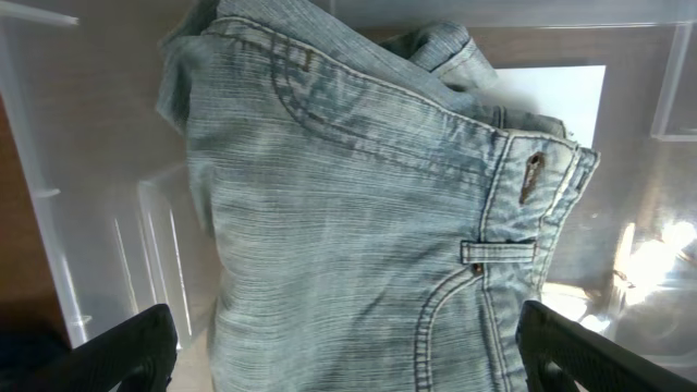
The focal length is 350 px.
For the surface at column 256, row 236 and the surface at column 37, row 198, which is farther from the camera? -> The surface at column 37, row 198 is the more distant one.
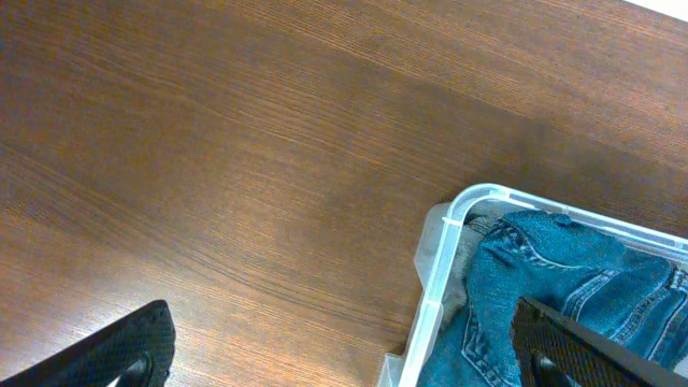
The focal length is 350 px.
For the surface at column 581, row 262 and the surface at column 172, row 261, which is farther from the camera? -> The surface at column 172, row 261 is the more distant one.
